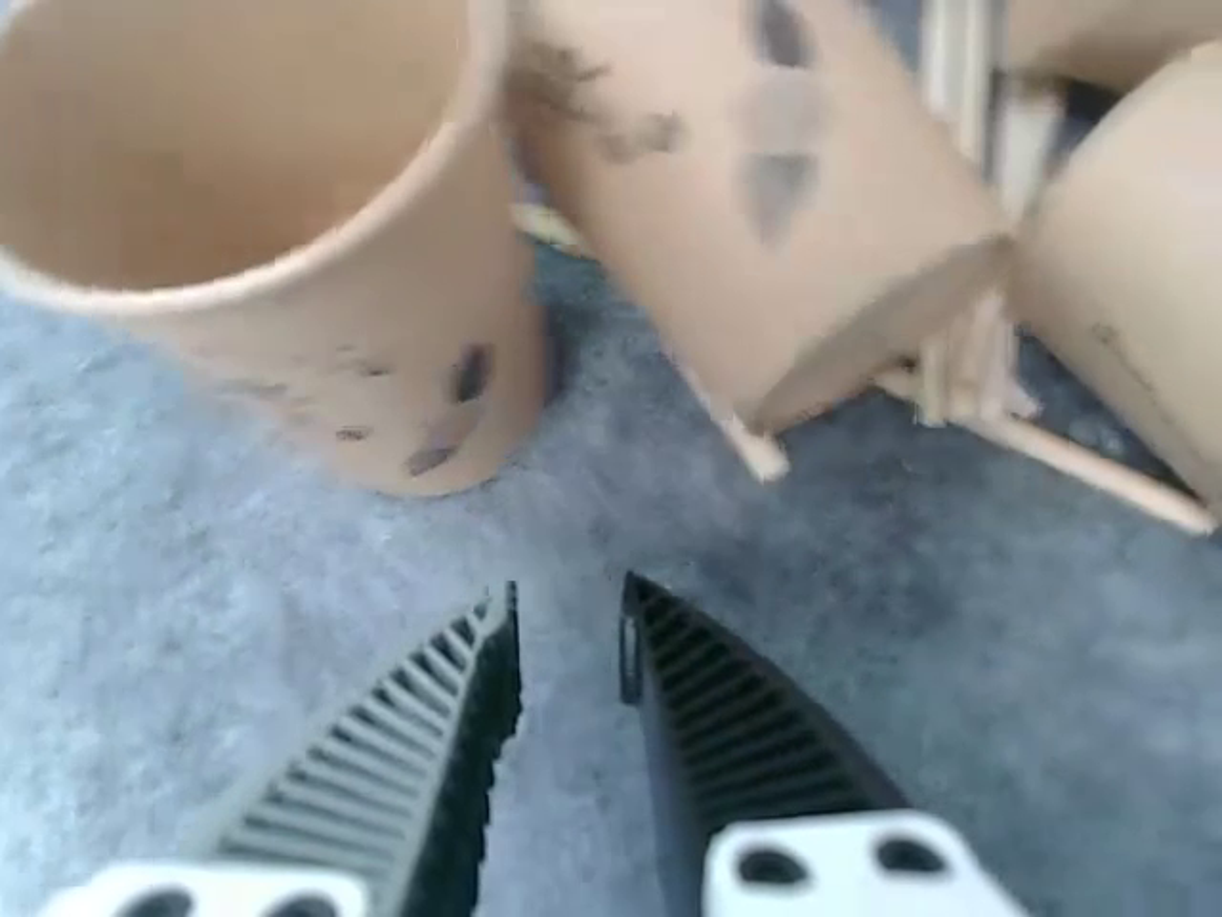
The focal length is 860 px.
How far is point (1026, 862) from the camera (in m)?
0.133
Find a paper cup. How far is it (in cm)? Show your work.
Pixel: (745, 153)
Edges: (605, 264), (887, 46)
Size in the image = √((887 - 605)² + (264 - 46)²) = 356 px
True size ≈ 5.2 cm
Depth = focal length × true size / size in the image = 860 × 5.2 / 356 = 12.6 cm
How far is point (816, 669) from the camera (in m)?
0.147
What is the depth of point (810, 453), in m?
0.161
